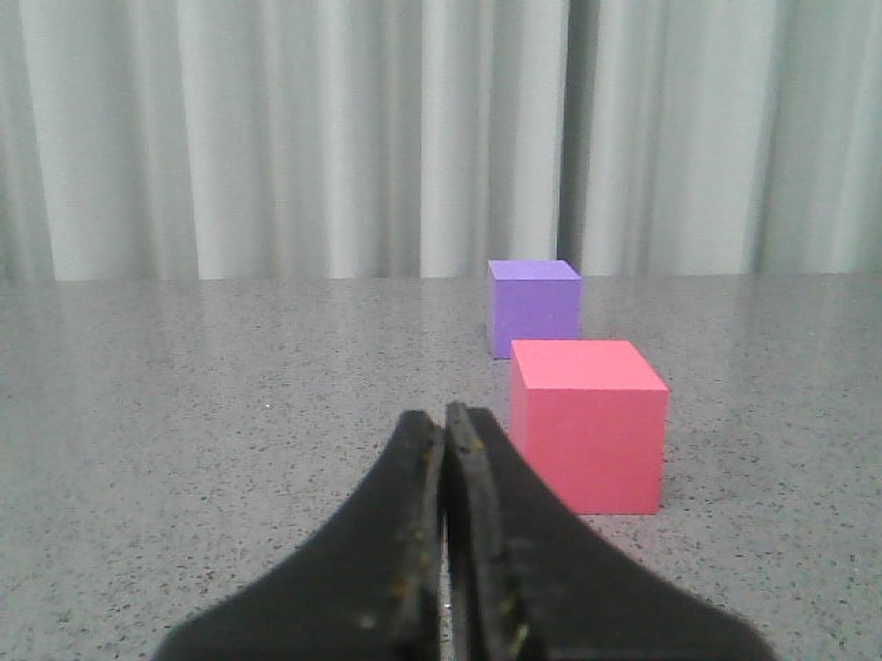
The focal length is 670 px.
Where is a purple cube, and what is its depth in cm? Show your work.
Pixel: (535, 307)
Edges: (489, 309), (579, 309)
Size in the image = 579 - 489 = 90 px
Actual size: about 6.3 cm
Distance = focal length * actual size / size in the image = 670 * 6.3 / 90 = 46.9 cm
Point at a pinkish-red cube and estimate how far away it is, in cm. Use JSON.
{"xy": [587, 423], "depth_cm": 29.0}
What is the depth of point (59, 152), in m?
0.67
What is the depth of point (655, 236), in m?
0.76
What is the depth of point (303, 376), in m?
0.45
